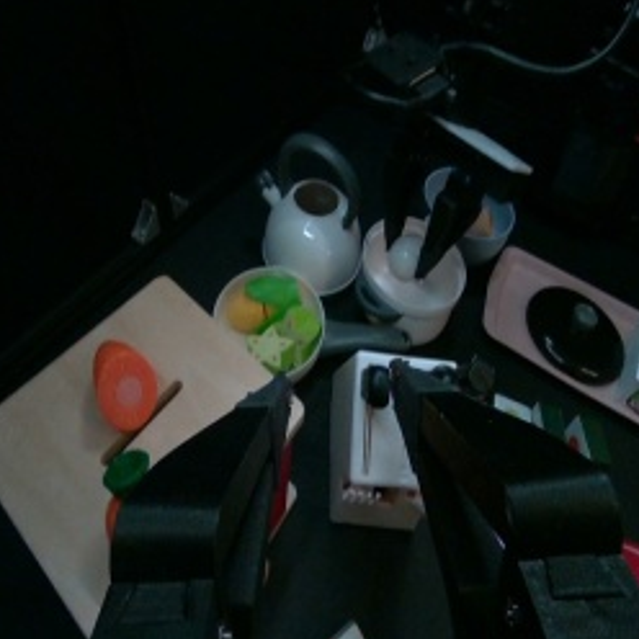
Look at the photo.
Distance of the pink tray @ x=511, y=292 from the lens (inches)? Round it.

Around 14 inches

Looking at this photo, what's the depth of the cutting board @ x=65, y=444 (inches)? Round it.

Around 8 inches

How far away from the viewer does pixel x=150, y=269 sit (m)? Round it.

Around 0.33 metres

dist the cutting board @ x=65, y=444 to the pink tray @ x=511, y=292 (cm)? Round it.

Around 34 centimetres

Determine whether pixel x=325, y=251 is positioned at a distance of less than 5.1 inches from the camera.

Nope

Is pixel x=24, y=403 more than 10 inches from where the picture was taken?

Nope

